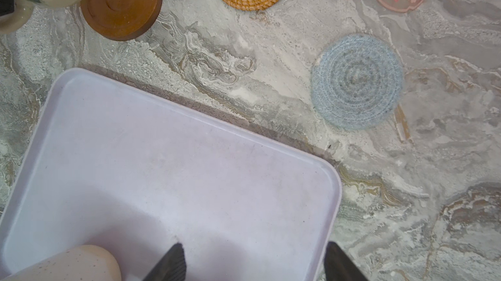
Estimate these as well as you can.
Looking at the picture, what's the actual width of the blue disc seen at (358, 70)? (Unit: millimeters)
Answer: 104
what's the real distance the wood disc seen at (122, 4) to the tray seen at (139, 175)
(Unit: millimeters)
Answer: 214
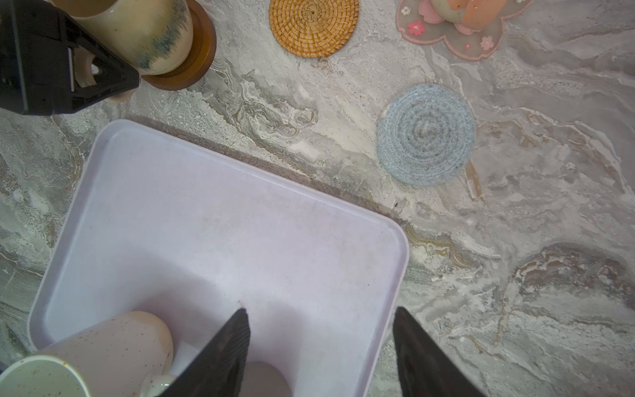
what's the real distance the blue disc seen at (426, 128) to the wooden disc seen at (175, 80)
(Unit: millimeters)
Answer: 298
